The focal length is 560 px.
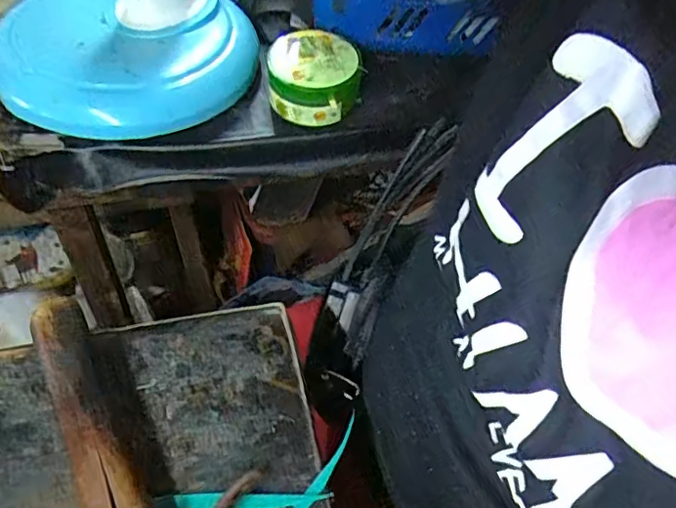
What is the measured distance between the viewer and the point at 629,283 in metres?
0.21

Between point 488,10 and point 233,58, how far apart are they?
0.29 meters

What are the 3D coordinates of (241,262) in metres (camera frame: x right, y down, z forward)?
(-0.182, 0.016, 1.066)

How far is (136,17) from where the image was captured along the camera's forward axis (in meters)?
0.72

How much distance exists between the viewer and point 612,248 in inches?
8.50

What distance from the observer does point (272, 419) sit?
1.050 ft

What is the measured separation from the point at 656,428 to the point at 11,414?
0.32m

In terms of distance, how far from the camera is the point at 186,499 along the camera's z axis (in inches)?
11.41

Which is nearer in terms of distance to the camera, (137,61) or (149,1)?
(137,61)

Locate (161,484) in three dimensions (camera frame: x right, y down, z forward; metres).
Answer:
(-0.092, 0.120, 0.294)

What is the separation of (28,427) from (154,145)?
363mm

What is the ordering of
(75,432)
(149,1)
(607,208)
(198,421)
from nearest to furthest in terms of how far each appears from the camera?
(607,208), (75,432), (198,421), (149,1)

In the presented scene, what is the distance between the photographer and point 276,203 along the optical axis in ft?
3.10

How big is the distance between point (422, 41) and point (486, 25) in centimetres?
7.4

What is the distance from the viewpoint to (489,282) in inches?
10.30

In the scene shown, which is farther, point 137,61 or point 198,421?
point 137,61

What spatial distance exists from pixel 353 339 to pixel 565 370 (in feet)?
0.64

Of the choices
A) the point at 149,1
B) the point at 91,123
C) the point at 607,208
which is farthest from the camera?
the point at 149,1

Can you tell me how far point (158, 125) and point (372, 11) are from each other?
0.871 feet

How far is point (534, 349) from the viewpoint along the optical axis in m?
0.25

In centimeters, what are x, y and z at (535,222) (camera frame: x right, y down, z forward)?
(8.4, -1.3, 23.8)

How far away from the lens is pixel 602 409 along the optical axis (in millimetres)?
232
